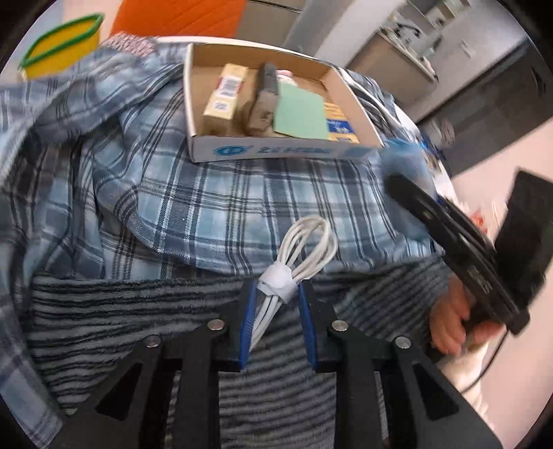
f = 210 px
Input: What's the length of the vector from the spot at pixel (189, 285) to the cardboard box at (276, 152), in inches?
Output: 5.9
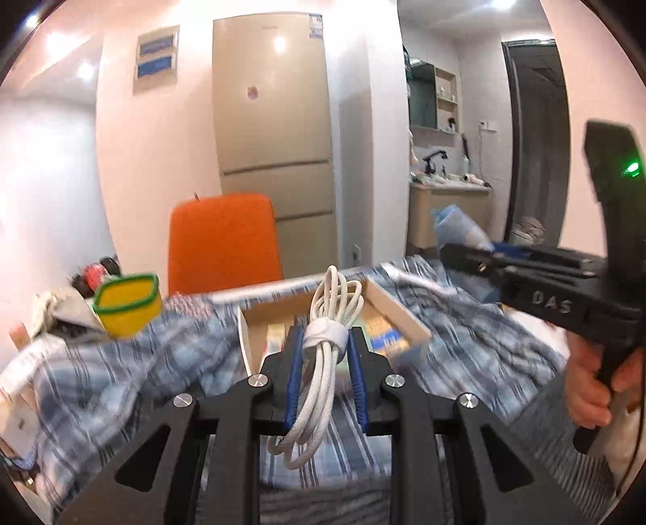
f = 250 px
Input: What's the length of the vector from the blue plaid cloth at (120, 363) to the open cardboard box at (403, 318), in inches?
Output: 15.1
